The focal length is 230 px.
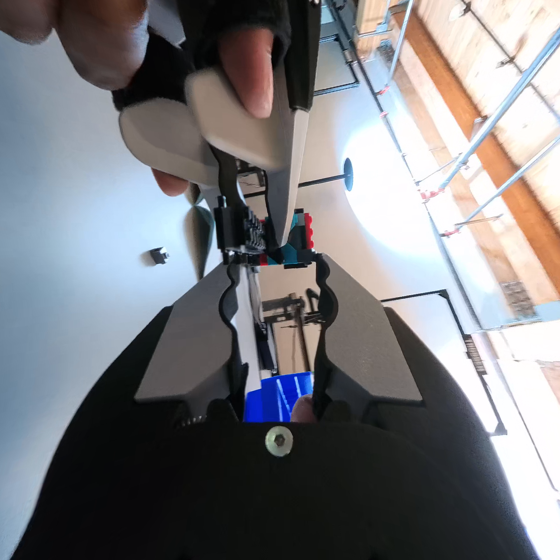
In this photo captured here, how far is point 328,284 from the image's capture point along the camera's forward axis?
0.354 feet

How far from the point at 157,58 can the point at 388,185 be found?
3.667m

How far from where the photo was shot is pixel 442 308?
2.235 meters

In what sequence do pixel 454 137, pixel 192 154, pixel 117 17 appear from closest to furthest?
pixel 117 17 < pixel 192 154 < pixel 454 137

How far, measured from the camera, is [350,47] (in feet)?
13.318

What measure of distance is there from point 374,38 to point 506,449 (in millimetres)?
5748

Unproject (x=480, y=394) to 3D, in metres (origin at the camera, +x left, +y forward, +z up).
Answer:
(-1.317, 1.545, -0.755)

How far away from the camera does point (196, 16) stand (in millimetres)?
74

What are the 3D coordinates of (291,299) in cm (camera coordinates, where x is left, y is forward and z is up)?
(-8.8, 174.3, -14.6)

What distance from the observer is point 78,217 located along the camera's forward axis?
0.362 feet

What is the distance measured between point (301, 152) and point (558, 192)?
333.2cm

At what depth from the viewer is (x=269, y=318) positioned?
236.3 centimetres

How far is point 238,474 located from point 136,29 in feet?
0.408

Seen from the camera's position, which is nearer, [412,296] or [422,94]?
[412,296]

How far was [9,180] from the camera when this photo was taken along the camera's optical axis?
0.275 ft

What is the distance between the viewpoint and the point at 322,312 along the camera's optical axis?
4.31 inches

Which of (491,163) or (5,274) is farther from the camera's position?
(491,163)
